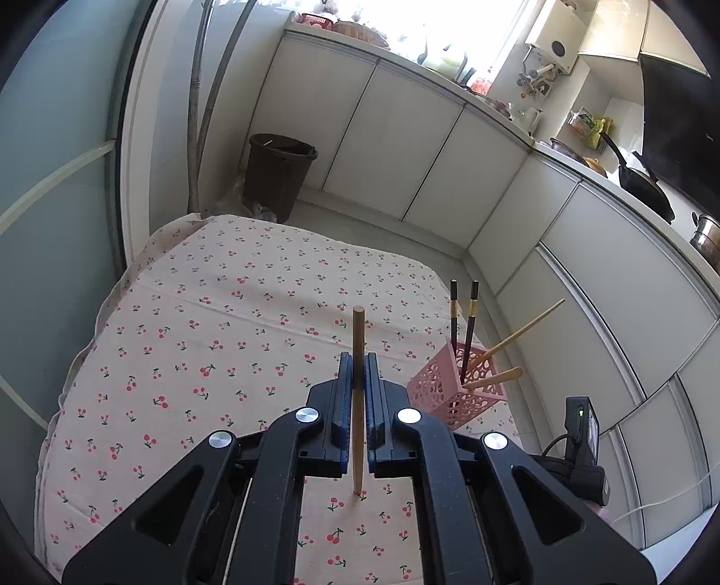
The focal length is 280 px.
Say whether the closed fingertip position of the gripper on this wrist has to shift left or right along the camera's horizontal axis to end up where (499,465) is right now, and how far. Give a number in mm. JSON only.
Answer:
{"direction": "right", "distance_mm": 38}

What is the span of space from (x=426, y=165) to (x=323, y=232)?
546 mm

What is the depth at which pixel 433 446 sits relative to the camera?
2.69 inches

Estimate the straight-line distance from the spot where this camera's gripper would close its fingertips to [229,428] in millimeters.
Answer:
192

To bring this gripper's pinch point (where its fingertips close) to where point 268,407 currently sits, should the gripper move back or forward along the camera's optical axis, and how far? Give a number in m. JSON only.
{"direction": "forward", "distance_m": 0.137}

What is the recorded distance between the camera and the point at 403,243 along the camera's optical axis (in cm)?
132.8

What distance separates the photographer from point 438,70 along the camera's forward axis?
112.3 cm

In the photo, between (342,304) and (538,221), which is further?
(538,221)

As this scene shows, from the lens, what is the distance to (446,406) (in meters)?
0.279

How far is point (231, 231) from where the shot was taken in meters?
0.458

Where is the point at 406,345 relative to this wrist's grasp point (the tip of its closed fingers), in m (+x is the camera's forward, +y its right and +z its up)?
(0.290, 0.072, -0.045)

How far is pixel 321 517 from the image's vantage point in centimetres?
19.9

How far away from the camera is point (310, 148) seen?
3.171 ft

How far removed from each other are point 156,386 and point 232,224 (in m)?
0.343

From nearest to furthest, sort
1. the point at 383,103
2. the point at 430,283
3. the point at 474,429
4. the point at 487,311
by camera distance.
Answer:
the point at 474,429, the point at 430,283, the point at 383,103, the point at 487,311

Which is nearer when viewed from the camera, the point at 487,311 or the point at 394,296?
the point at 394,296

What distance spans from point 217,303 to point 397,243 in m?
1.066

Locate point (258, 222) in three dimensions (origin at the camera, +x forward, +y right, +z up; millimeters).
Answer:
(508, -198, 140)

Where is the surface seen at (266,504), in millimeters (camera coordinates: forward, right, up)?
(45, -20, -46)

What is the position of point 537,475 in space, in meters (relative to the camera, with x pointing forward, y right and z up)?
(0.052, 0.048, -0.049)

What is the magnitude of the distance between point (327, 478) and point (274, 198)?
899 mm

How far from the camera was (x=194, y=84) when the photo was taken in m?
0.320

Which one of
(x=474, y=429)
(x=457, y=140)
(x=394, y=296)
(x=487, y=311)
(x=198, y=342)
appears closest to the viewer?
(x=198, y=342)

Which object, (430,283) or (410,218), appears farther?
(410,218)

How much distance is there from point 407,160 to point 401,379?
101.9 cm

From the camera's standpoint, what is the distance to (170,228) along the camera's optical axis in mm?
404

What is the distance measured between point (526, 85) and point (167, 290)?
81.76 inches
